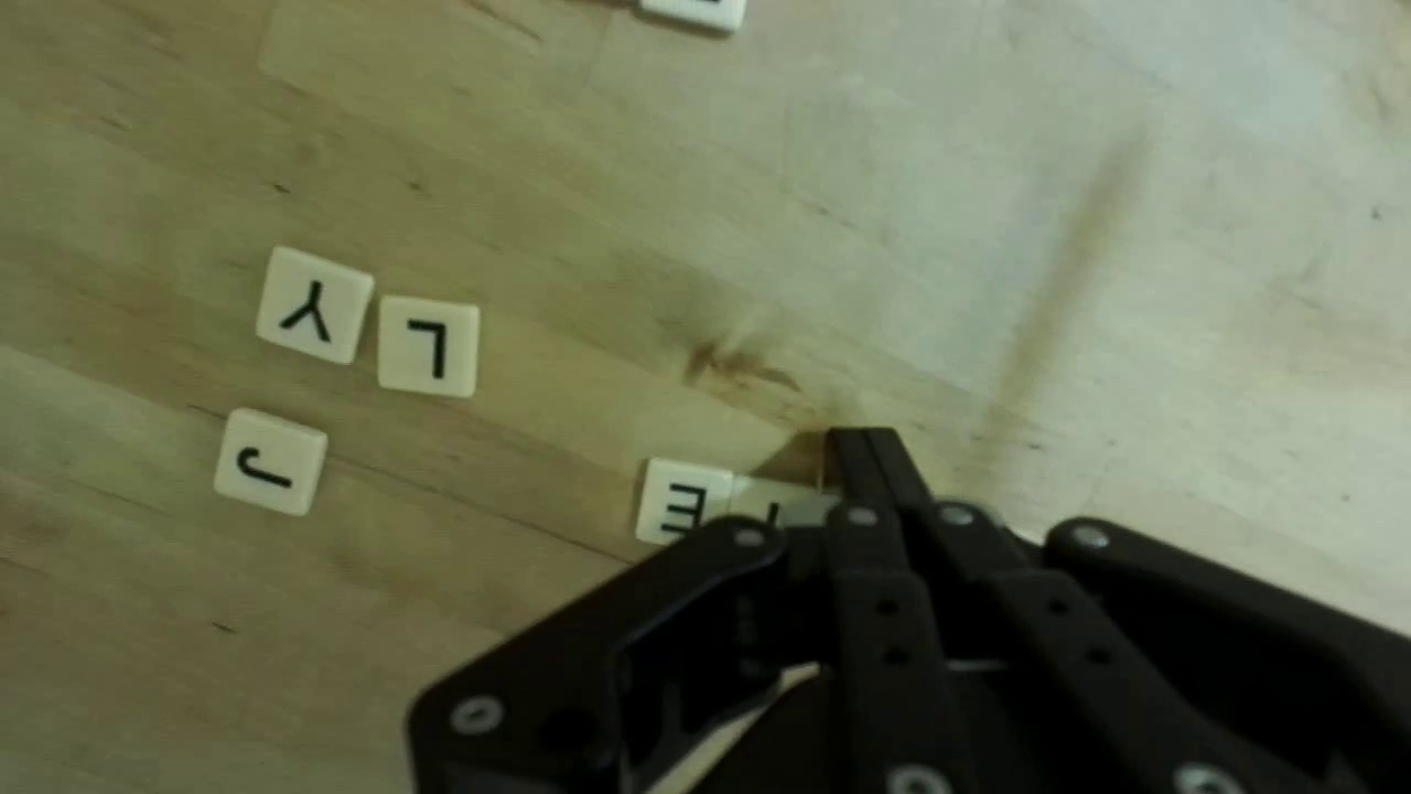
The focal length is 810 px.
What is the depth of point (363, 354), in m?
0.165
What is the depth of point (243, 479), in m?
0.166
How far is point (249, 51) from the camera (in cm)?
14.9
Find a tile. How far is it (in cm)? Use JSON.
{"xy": [271, 448], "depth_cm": 16.5}
